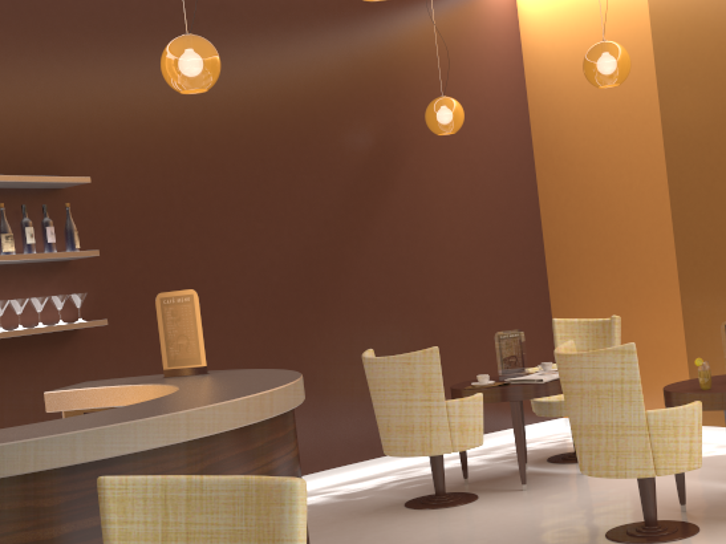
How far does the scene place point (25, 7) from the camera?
7240 millimetres

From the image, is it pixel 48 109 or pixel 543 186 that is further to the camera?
pixel 543 186

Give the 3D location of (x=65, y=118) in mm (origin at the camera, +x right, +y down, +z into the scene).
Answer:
(-1847, -952, 7402)

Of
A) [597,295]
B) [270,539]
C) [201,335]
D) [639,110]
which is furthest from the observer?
[597,295]

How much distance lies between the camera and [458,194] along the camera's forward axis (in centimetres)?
965

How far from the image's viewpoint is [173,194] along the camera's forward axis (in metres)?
8.01

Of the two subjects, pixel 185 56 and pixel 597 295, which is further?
pixel 597 295

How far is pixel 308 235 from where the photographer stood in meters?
8.78

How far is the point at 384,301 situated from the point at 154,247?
2.06 metres

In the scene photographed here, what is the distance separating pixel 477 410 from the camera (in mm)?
7294

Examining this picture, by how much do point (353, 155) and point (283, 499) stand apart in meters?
6.56

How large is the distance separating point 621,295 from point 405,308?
1.73m

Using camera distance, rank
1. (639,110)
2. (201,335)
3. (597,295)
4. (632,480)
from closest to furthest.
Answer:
(201,335)
(632,480)
(639,110)
(597,295)

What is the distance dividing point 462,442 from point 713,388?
1658mm

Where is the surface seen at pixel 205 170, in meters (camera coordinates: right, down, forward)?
(-1.09, -0.70, 8.23)

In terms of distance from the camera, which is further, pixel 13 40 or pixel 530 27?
pixel 530 27

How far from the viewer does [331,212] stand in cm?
893

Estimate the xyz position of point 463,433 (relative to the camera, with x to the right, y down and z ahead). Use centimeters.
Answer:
(62, 99, 722)

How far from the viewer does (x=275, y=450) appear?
4.40m

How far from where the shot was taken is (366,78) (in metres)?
9.23

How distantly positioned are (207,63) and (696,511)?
139 inches

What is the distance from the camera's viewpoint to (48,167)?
7251 millimetres

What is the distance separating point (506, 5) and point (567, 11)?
664 mm
